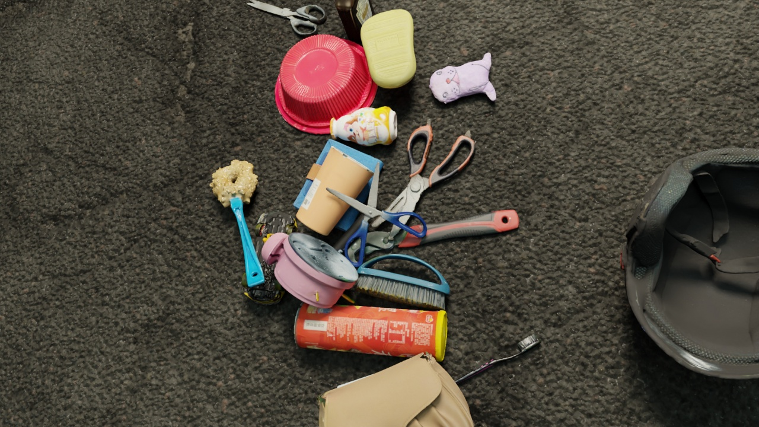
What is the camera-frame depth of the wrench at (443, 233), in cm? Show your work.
Edges: (349, 248), (519, 217)
Actual size across the line of sight ≈ 26.9 cm
Apparent size = √((519 - 349)² + (248 - 217)²) = 173 px
Focal length ≈ 540 px
Depth = focal length · actual size / apparent size = 540 · 26.9 / 173 = 84.0 cm
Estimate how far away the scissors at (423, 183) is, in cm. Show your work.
Edges: (369, 229), (468, 131)
Actual size across the line of sight ≈ 22.4 cm
Apparent size = √((468 - 369)² + (229 - 131)²) = 139 px
Depth = focal length · actual size / apparent size = 540 · 22.4 / 139 = 87.0 cm
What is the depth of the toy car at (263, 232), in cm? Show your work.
Edges: (276, 210), (260, 304)
Actual size across the line of sight ≈ 15.3 cm
Apparent size = √((276 - 260)² + (304 - 210)²) = 95 px
Depth = focal length · actual size / apparent size = 540 · 15.3 / 95 = 87.0 cm
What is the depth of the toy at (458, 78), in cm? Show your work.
Edges: (429, 86), (493, 86)
Actual size across the line of sight ≈ 10.7 cm
Apparent size = 493 - 429 = 64 px
Depth = focal length · actual size / apparent size = 540 · 10.7 / 64 = 90.3 cm
